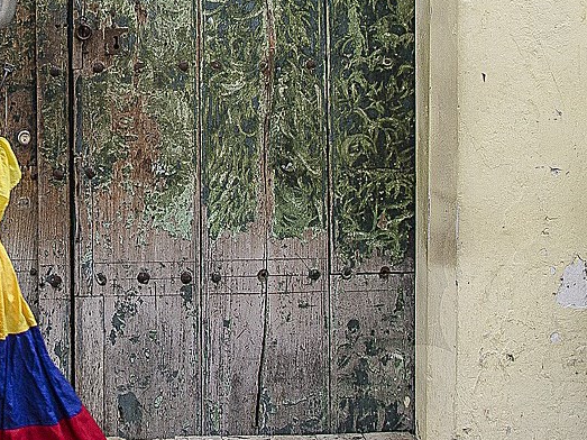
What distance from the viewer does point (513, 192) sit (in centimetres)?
488

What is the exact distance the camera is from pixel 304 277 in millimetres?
5177

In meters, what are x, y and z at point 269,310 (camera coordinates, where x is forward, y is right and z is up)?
(5.17, -0.07, -0.28)

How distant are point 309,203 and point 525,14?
0.86m

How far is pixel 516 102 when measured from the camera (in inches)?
191

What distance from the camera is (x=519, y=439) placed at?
16.3 feet

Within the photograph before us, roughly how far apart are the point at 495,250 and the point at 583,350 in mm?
397

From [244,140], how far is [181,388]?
31.2 inches

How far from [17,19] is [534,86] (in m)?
1.53

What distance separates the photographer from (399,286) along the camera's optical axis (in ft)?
17.2

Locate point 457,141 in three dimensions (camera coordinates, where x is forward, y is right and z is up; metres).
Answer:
(4.85, 0.46, 0.22)

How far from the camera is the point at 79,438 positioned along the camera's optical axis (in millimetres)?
4130

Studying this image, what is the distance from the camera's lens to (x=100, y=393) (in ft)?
16.9

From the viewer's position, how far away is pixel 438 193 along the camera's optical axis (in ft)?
16.3

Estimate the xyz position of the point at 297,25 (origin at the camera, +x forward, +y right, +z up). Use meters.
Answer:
(5.13, 0.01, 0.59)

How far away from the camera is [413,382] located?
5258mm

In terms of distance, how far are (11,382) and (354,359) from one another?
1449 millimetres

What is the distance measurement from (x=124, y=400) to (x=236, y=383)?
352mm
